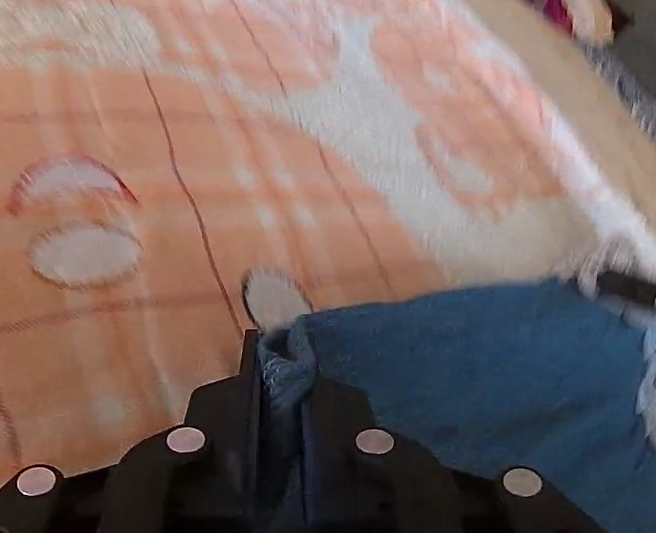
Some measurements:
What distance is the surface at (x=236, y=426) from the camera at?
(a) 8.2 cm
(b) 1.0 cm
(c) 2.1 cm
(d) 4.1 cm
(a)

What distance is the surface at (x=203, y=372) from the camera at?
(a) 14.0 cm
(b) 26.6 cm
(a)

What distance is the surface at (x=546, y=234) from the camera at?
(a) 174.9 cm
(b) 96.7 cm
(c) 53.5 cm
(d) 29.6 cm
(d)

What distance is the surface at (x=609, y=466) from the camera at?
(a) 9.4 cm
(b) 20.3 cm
(b)

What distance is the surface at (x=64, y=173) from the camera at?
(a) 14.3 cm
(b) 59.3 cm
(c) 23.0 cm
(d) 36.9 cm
(a)

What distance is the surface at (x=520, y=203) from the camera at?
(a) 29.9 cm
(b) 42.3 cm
(a)

